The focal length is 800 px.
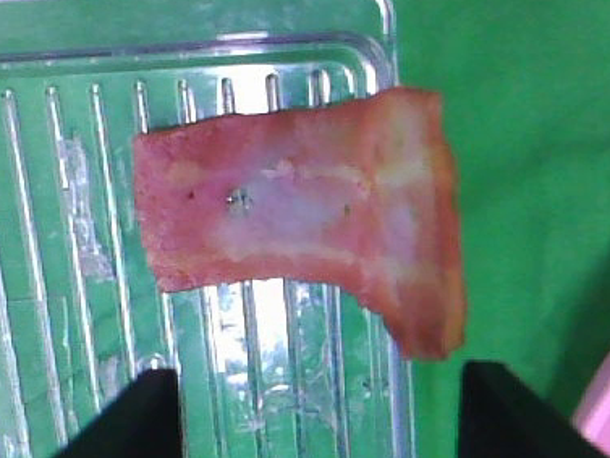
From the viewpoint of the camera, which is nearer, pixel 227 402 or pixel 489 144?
pixel 489 144

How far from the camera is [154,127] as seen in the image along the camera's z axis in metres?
0.199

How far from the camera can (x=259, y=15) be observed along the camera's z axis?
0.623 ft

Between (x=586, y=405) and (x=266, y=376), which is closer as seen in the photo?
(x=586, y=405)

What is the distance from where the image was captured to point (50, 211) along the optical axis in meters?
0.207

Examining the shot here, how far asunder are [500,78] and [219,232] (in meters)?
0.078

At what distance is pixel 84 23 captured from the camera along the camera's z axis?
19.4 centimetres

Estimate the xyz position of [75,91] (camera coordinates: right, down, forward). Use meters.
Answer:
(-0.057, -0.034, 0.198)

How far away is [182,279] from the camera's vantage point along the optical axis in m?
0.204

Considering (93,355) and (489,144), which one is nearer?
(489,144)

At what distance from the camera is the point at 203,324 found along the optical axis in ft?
0.694

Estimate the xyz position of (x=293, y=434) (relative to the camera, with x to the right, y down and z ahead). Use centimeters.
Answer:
(-0.3, 5.6, 21.8)

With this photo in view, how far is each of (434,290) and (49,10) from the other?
12.5cm

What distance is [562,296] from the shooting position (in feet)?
0.661

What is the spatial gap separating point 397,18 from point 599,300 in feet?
0.283

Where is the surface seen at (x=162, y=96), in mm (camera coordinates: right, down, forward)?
(-35, -33, 197)

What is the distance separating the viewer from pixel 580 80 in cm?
18.8

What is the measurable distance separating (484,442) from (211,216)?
0.109 metres

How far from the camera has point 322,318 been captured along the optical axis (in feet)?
0.686

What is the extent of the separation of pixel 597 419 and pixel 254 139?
10.1 cm

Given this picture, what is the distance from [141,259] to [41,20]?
0.064m
